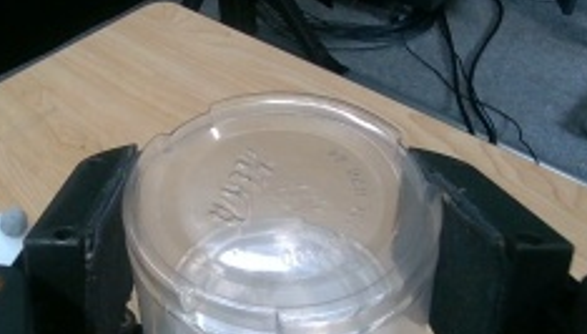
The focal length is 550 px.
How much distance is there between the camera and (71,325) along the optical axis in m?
0.072

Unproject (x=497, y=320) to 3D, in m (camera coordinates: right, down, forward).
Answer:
(0.027, 0.021, 0.079)

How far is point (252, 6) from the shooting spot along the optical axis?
5.135 ft

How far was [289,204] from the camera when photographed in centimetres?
9.3

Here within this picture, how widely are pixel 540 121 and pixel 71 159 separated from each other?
4.024 ft

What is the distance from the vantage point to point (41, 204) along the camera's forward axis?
0.373 meters

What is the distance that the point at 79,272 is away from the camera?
7.0cm

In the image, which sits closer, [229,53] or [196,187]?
[196,187]

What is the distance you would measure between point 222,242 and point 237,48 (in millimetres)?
454

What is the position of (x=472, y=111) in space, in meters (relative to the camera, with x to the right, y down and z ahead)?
(0.430, -0.135, 1.405)

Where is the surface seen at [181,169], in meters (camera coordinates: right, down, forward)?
(-0.020, 0.000, 0.095)

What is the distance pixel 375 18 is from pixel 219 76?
1.318 meters

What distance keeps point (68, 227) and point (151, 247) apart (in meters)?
0.015

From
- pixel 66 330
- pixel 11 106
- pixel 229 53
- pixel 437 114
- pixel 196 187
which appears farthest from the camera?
pixel 437 114

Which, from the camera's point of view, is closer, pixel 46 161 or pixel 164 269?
pixel 164 269

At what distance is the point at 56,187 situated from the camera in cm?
38.5

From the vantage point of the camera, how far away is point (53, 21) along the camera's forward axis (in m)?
1.272

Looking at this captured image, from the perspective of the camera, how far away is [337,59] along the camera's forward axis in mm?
1572

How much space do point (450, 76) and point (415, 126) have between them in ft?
3.724

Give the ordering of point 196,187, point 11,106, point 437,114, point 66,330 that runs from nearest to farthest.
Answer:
point 66,330 < point 196,187 < point 11,106 < point 437,114

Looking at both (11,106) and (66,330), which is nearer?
(66,330)

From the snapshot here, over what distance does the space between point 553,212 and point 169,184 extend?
0.338 meters

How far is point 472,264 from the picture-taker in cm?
8.3
